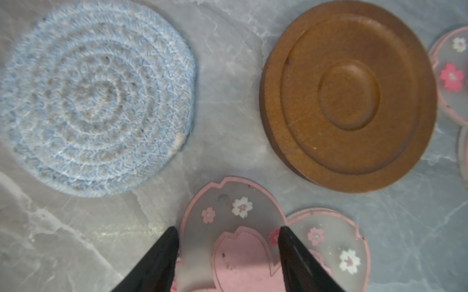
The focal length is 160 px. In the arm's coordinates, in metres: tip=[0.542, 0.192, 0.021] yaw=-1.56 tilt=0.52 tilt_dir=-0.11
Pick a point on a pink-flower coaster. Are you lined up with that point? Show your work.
Pink-flower coaster: pixel (233, 220)
Going straight down, the gripper lands at: (229, 231)
Error right in the image: about 0.002 m
Error up in the image: about 0.006 m
Image right, in the arm's axes = (cos(yaw), sin(yaw)) = (cos(-1.56), sin(-1.56)) = (0.011, -1.000)
Image up, in the arm's axes = (-sin(yaw), cos(yaw)) = (1.000, 0.011)
Move = error right * image right + error up * image up = 0.002 * (0.011, -1.000) + 0.006 * (1.000, 0.011) = (0.006, -0.002) m
Target = tip + move = (0.542, 0.192) + (0.006, -0.002) = (0.548, 0.190) m
Distance to move = sqrt(0.006^2 + (-0.002)^2) = 0.006 m
Lined up (within 0.02 m)? 0.006 < 0.02, so yes
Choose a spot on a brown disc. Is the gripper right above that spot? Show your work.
Brown disc: pixel (348, 90)
Going straight down, the gripper lands at: (229, 231)
Error right in the image: about 0.074 m
Error up in the image: about 0.082 m
Image right, in the arm's axes = (cos(yaw), sin(yaw)) = (cos(-1.56), sin(-1.56)) = (0.011, -1.000)
Image up, in the arm's axes = (-sin(yaw), cos(yaw)) = (1.000, 0.011)
Move = error right * image right + error up * image up = 0.074 * (0.011, -1.000) + 0.082 * (1.000, 0.011) = (0.083, -0.073) m
Target = tip + move = (0.542, 0.192) + (0.083, -0.073) = (0.625, 0.119) m
Distance to move = sqrt(0.083^2 + (-0.073)^2) = 0.111 m
Lined up (within 0.02 m)? 0.111 >= 0.02, so no
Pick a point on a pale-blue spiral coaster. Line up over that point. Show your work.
Pale-blue spiral coaster: pixel (96, 93)
Going straight down, the gripper lands at: (229, 231)
Error right in the image: about -0.076 m
Error up in the image: about 0.076 m
Image right, in the arm's axes = (cos(yaw), sin(yaw)) = (cos(-1.56), sin(-1.56)) = (0.011, -1.000)
Image up, in the arm's axes = (-sin(yaw), cos(yaw)) = (1.000, 0.011)
Move = error right * image right + error up * image up = -0.076 * (0.011, -1.000) + 0.076 * (1.000, 0.011) = (0.075, 0.077) m
Target = tip + move = (0.542, 0.192) + (0.075, 0.077) = (0.617, 0.269) m
Distance to move = sqrt(0.075^2 + 0.077^2) = 0.107 m
Already lined up (within 0.02 m)? 0.107 >= 0.02, so no
